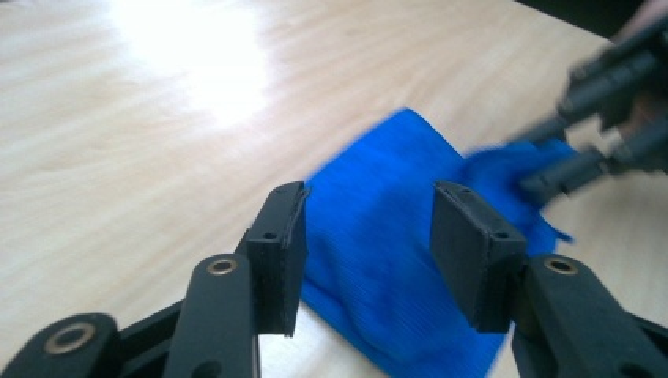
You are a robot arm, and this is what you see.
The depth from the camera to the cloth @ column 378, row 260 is 184 mm.
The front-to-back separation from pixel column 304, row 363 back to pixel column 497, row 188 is 27 mm.
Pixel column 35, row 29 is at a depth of 307 mm.
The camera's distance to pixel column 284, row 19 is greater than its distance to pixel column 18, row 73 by 104 mm.
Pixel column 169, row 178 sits 223 mm from the camera.
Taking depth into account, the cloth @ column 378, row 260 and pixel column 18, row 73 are 315 mm apart.
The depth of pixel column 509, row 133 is 297 mm.
